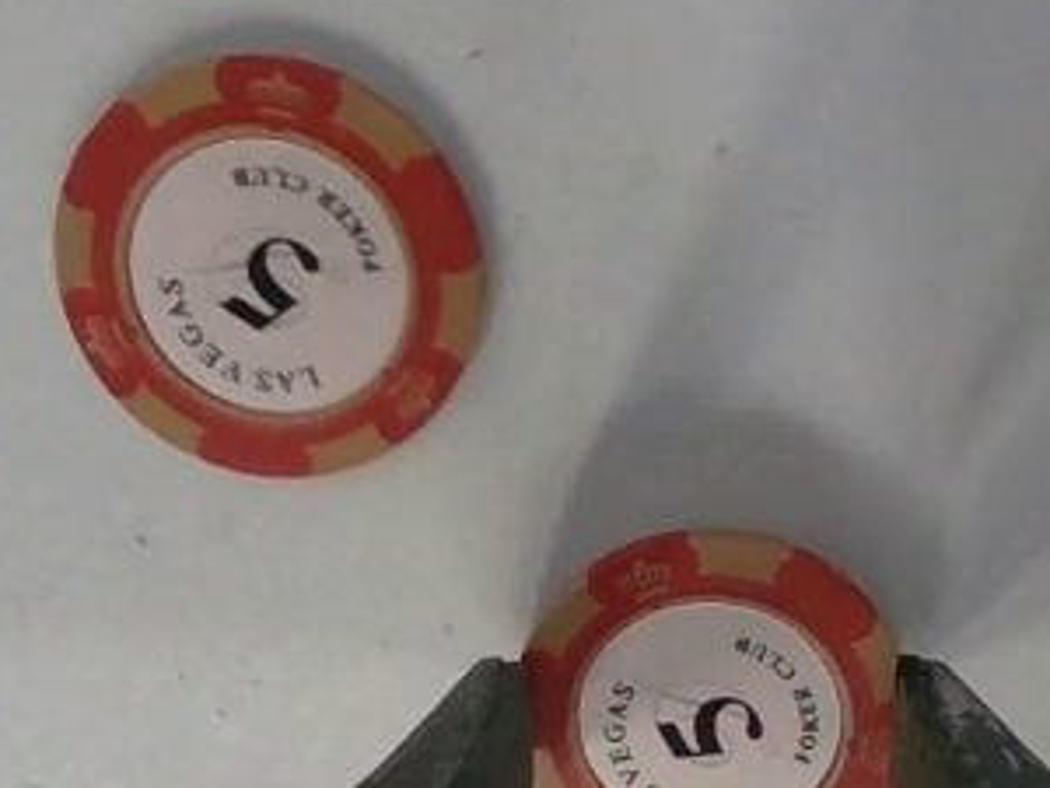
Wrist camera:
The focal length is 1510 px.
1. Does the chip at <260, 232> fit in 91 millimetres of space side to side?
Yes
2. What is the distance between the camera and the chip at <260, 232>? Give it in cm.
13.9 centimetres or so.
